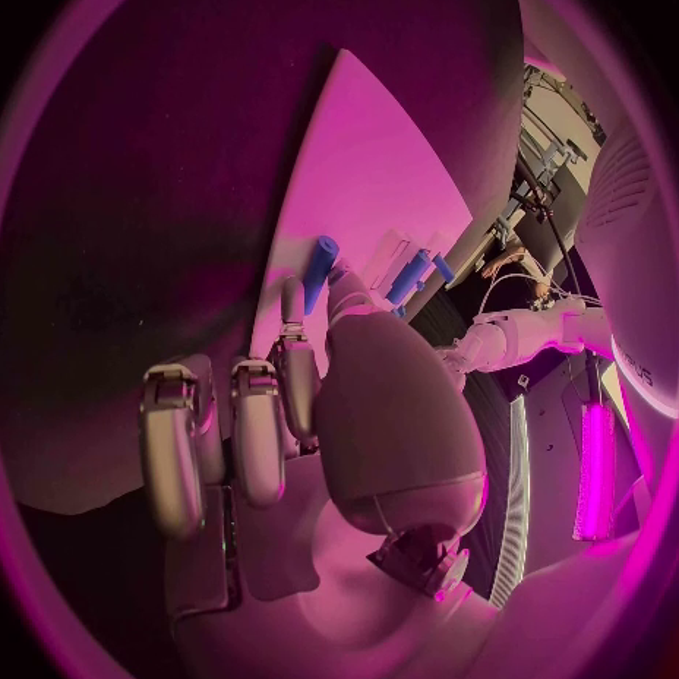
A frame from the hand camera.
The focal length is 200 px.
Any idea how far point (192, 217) is from point (442, 142)? Use centimetres. Roughly is fine. Leave out the unit.
17
I need to know which of point (231, 169) and point (218, 264) is farther from the camera.
point (218, 264)
Measure how far point (271, 294) and point (218, 264) are from each other. Use centimetres. Roughly is fine. Leave out the unit.
4
depth of point (230, 272)
Use centimetres. Roughly is fine. Leave out the unit.
10
